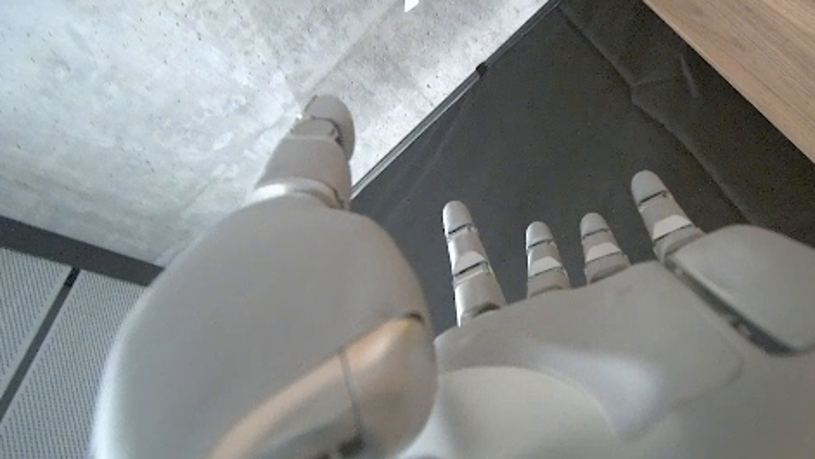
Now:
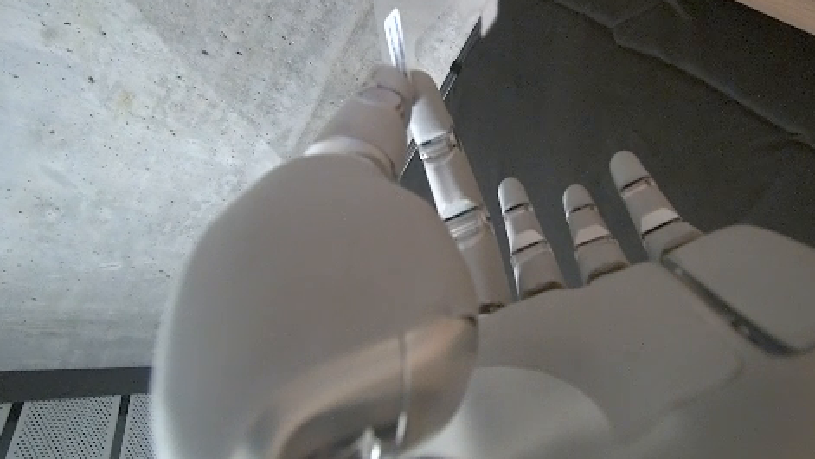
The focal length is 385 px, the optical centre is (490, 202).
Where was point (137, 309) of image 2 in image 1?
[113, 190]
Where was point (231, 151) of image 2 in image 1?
[248, 73]
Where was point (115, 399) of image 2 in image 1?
[65, 269]
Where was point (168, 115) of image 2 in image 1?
[200, 19]
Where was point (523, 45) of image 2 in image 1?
[547, 70]
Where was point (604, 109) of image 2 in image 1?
[601, 153]
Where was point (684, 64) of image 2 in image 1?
[682, 137]
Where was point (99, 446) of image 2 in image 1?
[35, 308]
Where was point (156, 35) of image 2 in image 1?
out of view
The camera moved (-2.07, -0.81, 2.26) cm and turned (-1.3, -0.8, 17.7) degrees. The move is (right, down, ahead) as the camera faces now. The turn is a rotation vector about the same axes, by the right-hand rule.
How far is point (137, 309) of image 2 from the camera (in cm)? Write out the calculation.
Same point in image 1: (113, 190)
Lens distortion: small, but non-square pixels can throw off triangulation
Depth ≈ 102.2 cm
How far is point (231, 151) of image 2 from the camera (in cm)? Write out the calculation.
Same point in image 1: (248, 73)
Lens distortion: small, but non-square pixels can throw off triangulation
Depth ≈ 89.8 cm
